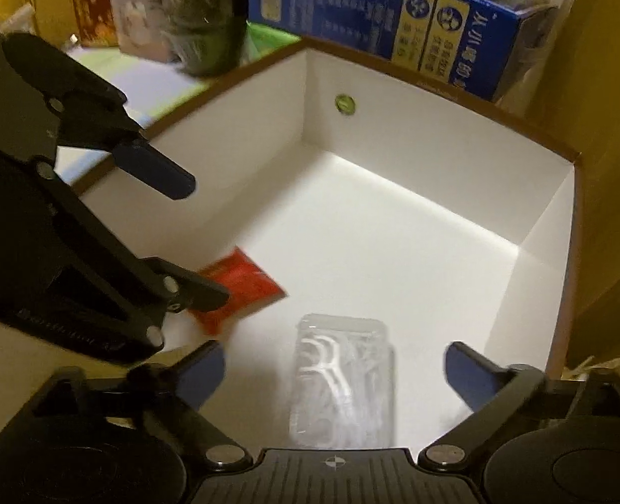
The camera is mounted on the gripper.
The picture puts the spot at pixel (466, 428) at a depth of six centimetres.
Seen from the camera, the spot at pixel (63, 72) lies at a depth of twelve centimetres.
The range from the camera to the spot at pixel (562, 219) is twenty-one centimetres.
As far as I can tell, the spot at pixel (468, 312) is twenty-seven centimetres from the camera.
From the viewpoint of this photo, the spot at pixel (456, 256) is thirty centimetres away.
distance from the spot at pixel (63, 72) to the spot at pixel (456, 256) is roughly thirty centimetres
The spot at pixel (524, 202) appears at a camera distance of twenty-seven centimetres.
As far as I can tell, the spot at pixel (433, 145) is twenty-nine centimetres from the camera.
